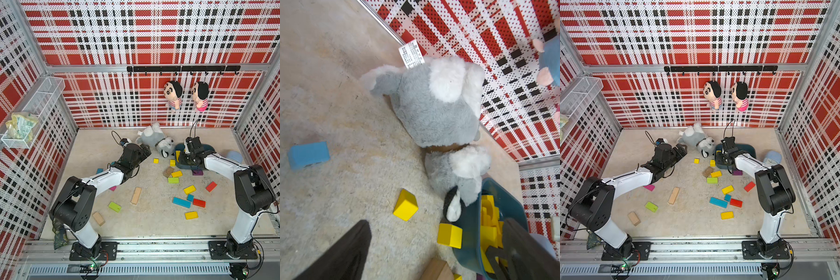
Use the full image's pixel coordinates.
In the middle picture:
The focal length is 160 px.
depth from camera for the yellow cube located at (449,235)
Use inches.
10.3 inches, roughly.
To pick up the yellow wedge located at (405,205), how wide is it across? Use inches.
Roughly 1.3 inches.
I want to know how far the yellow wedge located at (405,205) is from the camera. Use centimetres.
The depth is 23.0 centimetres.
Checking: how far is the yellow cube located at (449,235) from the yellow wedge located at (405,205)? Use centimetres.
Straight line: 9.6 centimetres.
